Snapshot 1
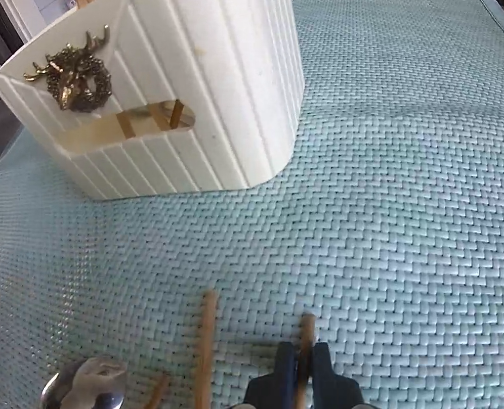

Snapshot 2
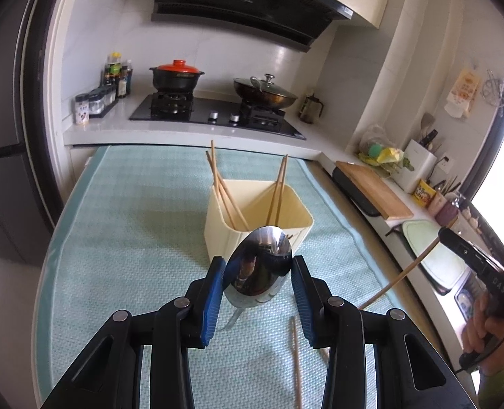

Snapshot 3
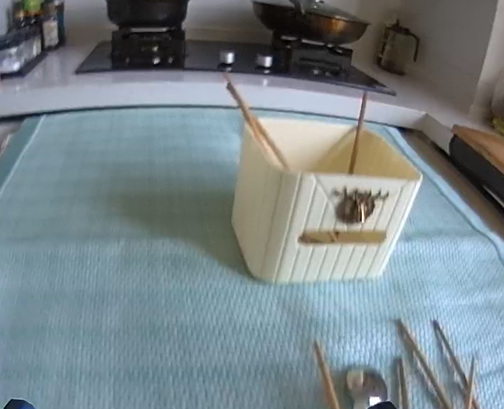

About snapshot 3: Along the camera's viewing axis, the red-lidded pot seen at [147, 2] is 852 mm out.
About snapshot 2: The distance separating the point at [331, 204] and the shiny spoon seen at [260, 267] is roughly 612 mm.
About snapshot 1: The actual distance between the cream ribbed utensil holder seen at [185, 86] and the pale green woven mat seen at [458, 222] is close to 142 mm.
